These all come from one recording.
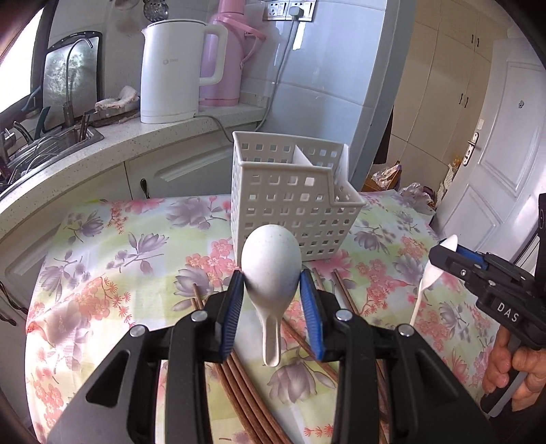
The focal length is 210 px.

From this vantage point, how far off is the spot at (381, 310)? 24.2 centimeters
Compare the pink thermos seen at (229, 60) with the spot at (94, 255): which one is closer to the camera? the spot at (94, 255)
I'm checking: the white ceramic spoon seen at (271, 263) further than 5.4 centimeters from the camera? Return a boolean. true
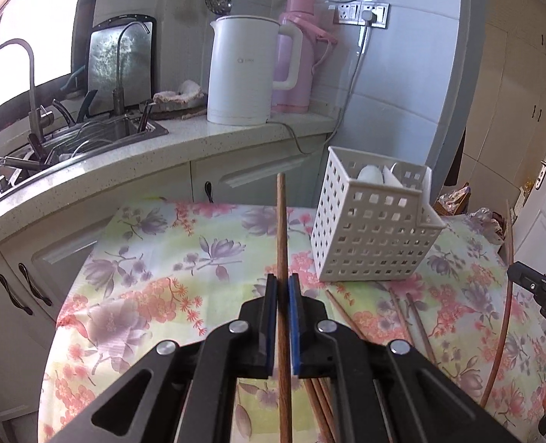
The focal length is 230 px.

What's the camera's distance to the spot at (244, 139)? 46.4 centimeters
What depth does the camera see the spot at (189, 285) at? 25.5 centimeters
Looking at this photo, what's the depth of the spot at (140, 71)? 59.0 centimeters
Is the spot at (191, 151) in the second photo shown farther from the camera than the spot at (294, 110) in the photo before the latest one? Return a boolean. false
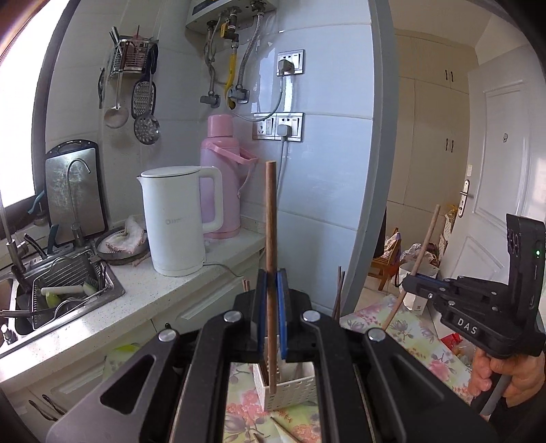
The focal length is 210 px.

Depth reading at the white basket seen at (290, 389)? 22.2 centimeters
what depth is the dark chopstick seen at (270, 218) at 11.7 centimeters
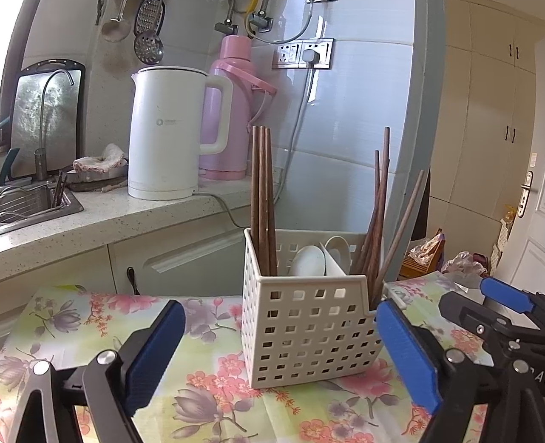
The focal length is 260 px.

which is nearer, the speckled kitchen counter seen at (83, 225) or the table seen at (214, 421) the table
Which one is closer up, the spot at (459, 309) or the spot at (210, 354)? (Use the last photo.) the spot at (459, 309)
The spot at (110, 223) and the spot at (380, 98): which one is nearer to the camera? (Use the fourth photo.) the spot at (110, 223)
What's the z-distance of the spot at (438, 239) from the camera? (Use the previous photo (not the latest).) 179.2 centimeters
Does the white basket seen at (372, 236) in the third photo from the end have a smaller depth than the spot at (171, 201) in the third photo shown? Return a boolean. true
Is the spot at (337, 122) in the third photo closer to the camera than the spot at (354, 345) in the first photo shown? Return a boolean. false
